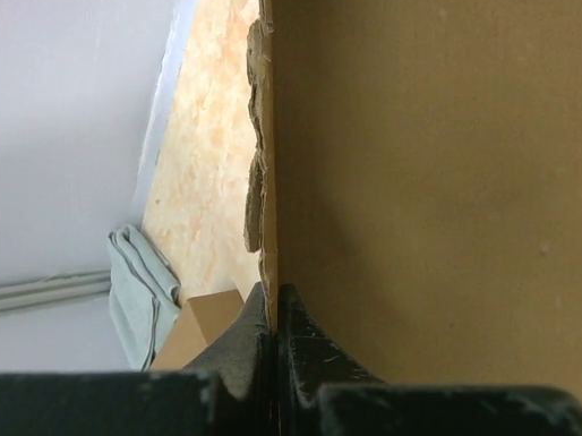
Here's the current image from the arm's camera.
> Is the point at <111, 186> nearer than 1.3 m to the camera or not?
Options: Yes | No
Yes
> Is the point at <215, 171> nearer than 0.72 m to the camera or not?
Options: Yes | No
Yes
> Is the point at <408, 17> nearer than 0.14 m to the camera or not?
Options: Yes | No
No
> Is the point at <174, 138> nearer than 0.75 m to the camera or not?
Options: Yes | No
Yes
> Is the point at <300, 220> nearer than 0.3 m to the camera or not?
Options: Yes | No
Yes
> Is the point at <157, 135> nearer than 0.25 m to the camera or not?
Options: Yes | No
No
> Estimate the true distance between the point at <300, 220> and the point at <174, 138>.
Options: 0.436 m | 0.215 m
0.436 m
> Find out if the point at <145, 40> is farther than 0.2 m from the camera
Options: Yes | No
Yes
